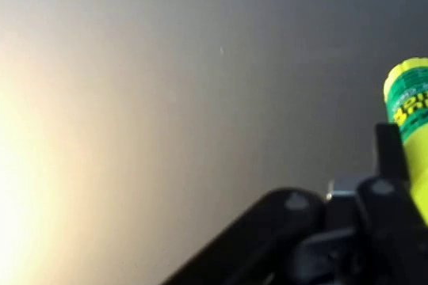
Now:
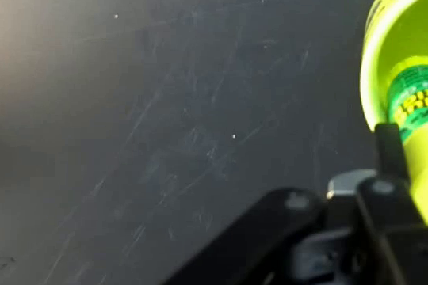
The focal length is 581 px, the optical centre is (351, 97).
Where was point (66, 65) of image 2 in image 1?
out of view
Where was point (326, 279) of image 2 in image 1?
on the gripper
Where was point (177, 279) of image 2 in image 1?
on the gripper
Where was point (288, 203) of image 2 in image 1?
on the gripper
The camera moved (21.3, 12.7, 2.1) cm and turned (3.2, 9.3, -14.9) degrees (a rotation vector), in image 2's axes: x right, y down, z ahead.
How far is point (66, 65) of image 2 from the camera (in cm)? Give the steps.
Match in image 1: out of view, so can't triangulate
Estimated depth ≈ 31.5 cm
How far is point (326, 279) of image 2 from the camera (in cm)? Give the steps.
Match in image 1: it moves with the camera, so can't triangulate
Estimated depth ≈ 12.0 cm
